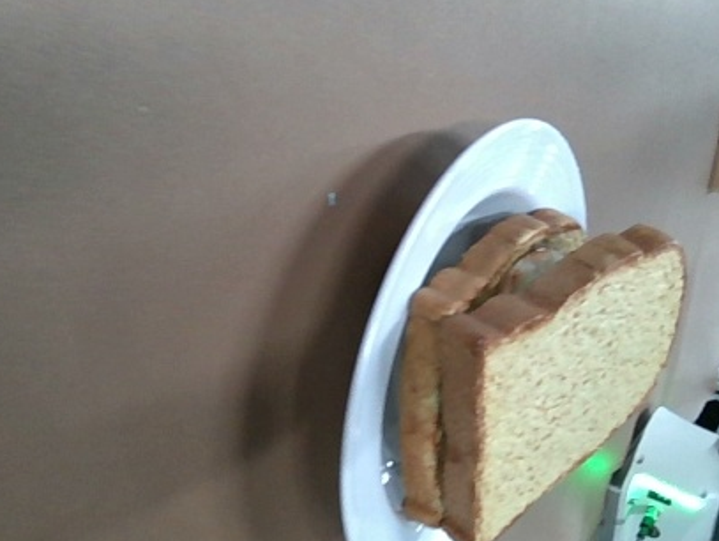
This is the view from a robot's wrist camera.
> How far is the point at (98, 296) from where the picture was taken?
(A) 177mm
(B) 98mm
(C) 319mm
A
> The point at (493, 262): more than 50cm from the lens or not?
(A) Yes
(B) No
B
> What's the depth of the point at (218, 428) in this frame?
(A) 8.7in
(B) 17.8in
A
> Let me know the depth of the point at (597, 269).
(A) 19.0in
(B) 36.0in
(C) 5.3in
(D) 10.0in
D
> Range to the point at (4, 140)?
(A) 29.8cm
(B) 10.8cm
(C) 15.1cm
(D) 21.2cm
C
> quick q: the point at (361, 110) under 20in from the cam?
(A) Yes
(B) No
A
